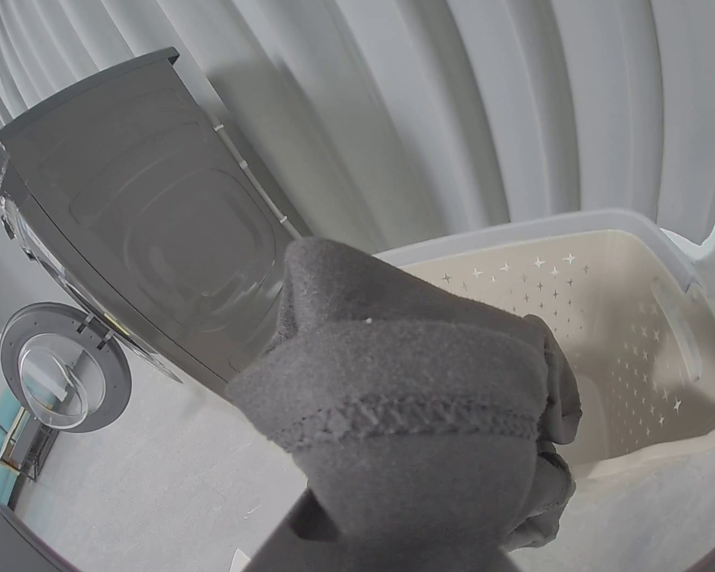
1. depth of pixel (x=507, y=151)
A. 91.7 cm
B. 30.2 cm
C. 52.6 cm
C.
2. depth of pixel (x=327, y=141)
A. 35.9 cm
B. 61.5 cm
B.
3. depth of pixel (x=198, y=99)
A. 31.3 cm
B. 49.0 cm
B.
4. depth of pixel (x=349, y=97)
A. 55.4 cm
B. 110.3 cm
A.
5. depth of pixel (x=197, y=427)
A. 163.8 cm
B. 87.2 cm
B.
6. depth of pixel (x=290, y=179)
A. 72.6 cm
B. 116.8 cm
A.
